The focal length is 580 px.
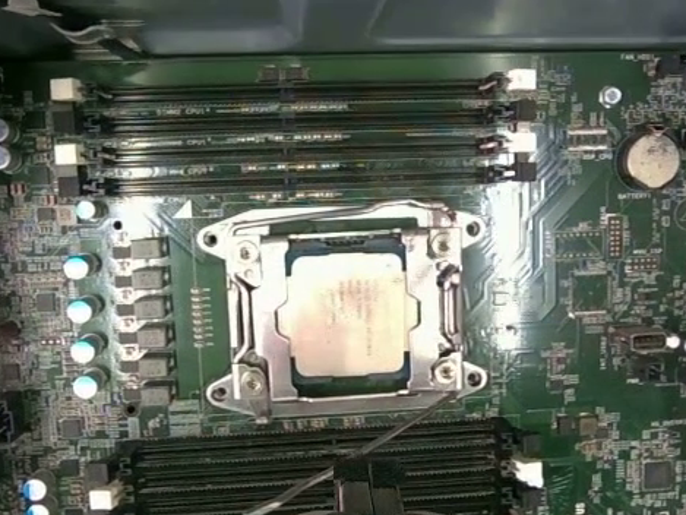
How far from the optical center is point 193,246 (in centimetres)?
20.6

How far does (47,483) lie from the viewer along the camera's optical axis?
0.674 feet

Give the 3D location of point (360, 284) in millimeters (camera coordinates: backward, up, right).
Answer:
(-205, -10, 6)

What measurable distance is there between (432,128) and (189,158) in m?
0.087

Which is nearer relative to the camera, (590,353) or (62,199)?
(62,199)

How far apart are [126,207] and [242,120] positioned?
0.051 m

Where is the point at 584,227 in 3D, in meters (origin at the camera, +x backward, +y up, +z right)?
(-0.219, 0.011, 0.091)

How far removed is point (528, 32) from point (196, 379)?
0.552 ft

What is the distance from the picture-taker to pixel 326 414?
0.710 feet

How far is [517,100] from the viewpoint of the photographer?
0.636 ft

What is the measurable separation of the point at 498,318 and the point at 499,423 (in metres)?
0.040

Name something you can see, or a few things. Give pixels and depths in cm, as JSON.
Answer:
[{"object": "green motherboard", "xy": [581, 299], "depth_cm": 22.2}, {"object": "thin metal socket lever", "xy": [299, 489], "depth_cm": 20.9}, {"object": "cpu", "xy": [348, 321], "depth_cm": 20.5}]

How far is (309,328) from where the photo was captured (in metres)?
0.205

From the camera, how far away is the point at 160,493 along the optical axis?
0.686 ft

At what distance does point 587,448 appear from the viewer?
0.742 ft

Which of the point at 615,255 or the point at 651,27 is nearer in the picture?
the point at 651,27

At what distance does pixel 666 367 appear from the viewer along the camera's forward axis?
0.228 metres

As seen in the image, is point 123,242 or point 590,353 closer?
point 123,242
